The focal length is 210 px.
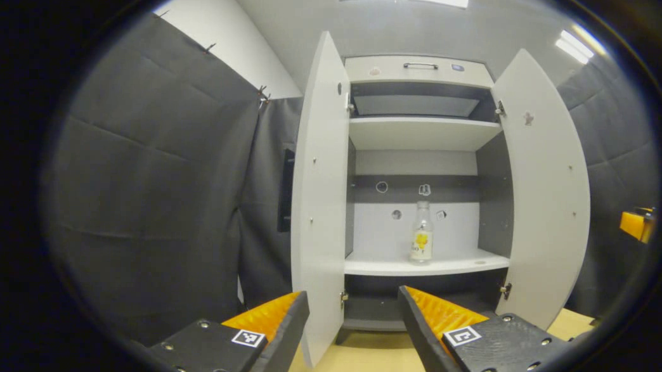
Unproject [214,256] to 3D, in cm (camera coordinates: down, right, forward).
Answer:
(38.8, -58.7, 82.9)

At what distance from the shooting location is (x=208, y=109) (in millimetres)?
855

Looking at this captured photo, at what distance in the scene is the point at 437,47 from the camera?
1.407 meters

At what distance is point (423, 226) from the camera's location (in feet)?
1.677

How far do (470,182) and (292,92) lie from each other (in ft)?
8.402

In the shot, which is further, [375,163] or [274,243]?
[274,243]

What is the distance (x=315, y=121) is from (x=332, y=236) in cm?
24.5

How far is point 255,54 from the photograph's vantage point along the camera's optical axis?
62.22 inches

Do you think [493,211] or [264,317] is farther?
[493,211]

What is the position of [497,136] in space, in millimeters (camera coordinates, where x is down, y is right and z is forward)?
(-191, 537, 480)

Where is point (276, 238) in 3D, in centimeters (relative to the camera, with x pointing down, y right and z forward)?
(31.3, -29.6, 101.7)

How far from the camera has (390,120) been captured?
0.548 m

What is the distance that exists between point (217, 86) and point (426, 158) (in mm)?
1164

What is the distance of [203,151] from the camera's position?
84.7 cm

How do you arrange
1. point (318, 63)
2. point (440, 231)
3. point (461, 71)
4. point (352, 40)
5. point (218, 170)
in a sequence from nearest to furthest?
1. point (318, 63)
2. point (461, 71)
3. point (440, 231)
4. point (218, 170)
5. point (352, 40)

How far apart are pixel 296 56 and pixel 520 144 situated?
8.344 feet

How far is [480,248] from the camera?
1.968 feet

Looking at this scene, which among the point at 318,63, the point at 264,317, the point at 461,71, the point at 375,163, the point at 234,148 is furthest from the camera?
the point at 234,148

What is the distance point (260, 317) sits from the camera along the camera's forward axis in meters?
0.100

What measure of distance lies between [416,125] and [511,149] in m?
0.304

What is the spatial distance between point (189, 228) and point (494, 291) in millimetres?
1206

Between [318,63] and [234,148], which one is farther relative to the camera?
[234,148]

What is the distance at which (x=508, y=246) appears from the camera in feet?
1.309
